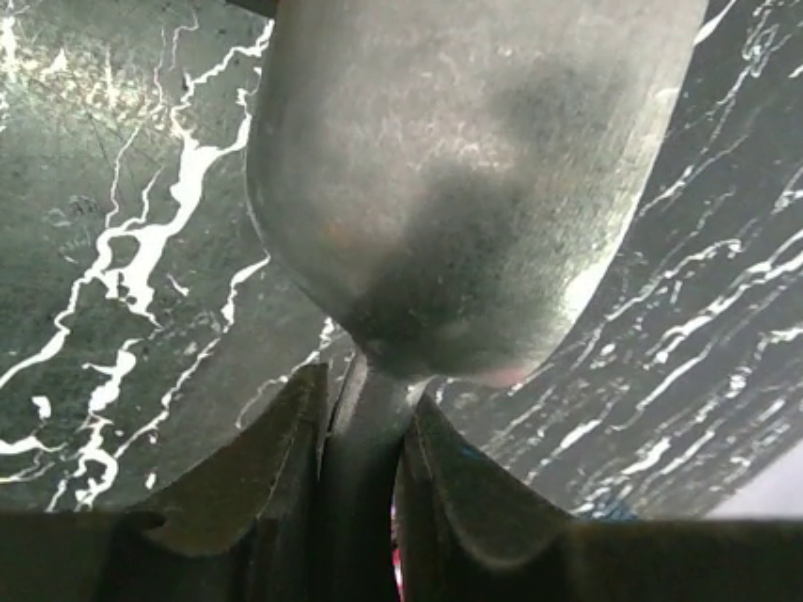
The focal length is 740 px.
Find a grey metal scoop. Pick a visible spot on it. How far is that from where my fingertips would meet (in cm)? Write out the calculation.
Where the fingertips would meet: at (358, 389), depth ≈ 14.9 cm
Grey metal scoop: at (491, 10), depth ≈ 8.4 cm
Forward = object depth − fingertip depth = 8.4 − 14.9 = -6.5 cm
Right of the fingertips ≈ 1.6 cm
Down from the fingertips ≈ -5.1 cm
Total distance = √(forward² + right² + down²) = √((-6.5)² + 1.6² + (-5.1)²) = 8.4 cm
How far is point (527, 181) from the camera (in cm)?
9.0
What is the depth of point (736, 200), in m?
0.340
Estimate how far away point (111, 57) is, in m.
0.173
